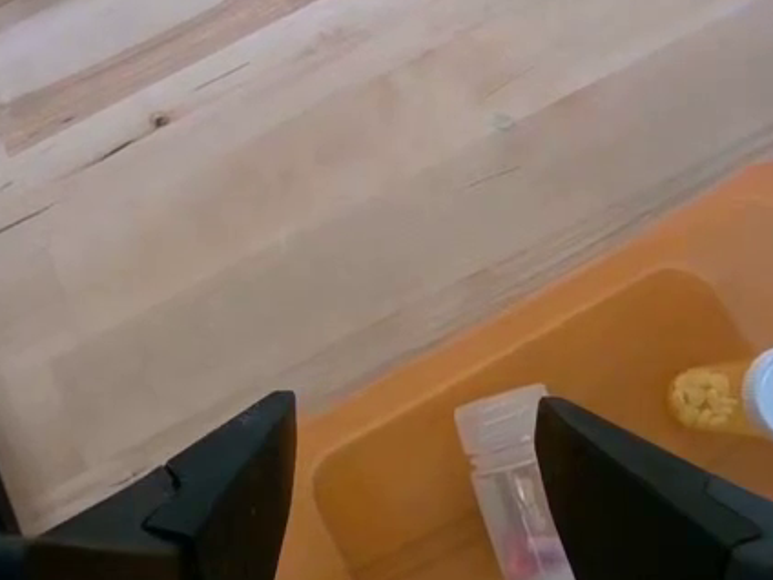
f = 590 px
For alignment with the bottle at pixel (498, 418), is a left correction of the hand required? No.
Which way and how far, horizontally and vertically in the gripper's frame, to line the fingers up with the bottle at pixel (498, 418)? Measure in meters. 0.031 m right, then 0.038 m down.
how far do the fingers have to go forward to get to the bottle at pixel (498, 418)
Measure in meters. 0.073 m.
